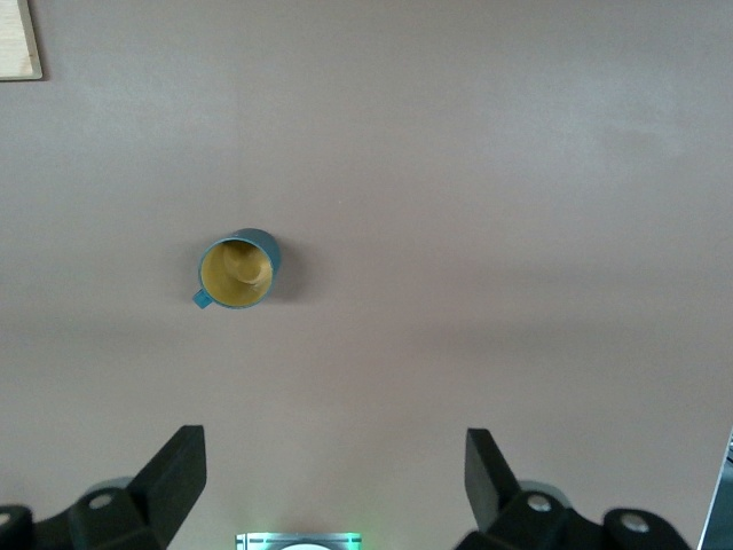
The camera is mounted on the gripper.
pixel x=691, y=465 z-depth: 0.697 m.
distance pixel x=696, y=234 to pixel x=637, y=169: 0.130 m.
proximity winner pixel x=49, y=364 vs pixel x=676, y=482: Pixel x=49, y=364.
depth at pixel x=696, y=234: 0.598 m.
